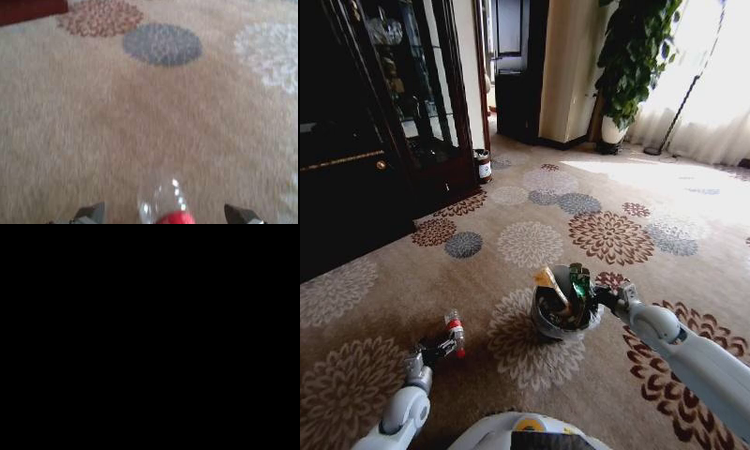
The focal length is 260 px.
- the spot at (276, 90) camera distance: 0.628 m.
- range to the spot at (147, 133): 0.500 m.
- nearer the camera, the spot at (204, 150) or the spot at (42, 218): The spot at (42, 218).
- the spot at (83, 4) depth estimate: 0.968 m.
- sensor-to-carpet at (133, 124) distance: 0.515 m.
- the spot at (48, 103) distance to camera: 0.550 m.
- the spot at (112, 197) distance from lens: 0.393 m.
